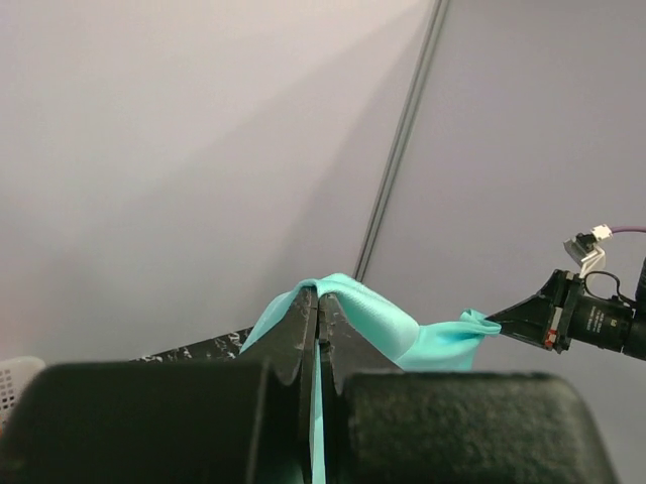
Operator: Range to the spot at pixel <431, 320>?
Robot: 108.4 centimeters
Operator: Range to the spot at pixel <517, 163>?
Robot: 87.8 centimeters
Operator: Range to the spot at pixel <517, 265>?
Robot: 89.4 centimeters
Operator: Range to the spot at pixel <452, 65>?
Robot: 97.2 centimeters
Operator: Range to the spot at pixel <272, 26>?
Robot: 73.1 centimeters
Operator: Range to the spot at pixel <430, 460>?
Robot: 3.0 centimeters
